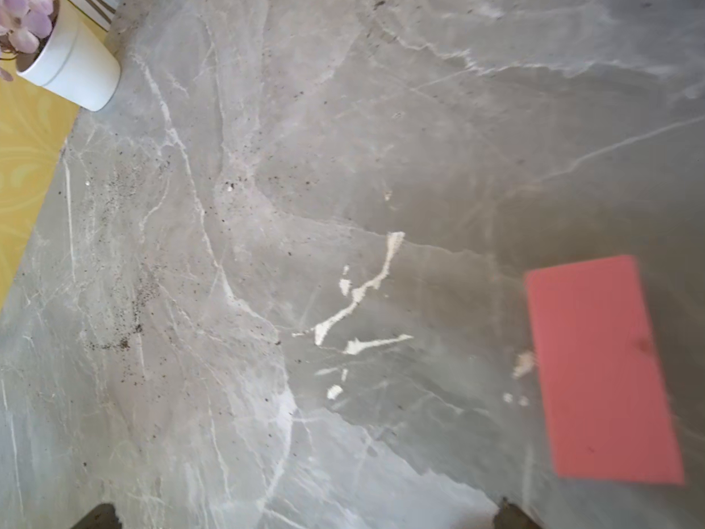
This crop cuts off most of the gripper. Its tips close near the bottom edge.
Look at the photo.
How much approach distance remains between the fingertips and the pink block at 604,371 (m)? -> 0.030 meters.
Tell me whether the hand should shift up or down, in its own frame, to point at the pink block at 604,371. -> Up.
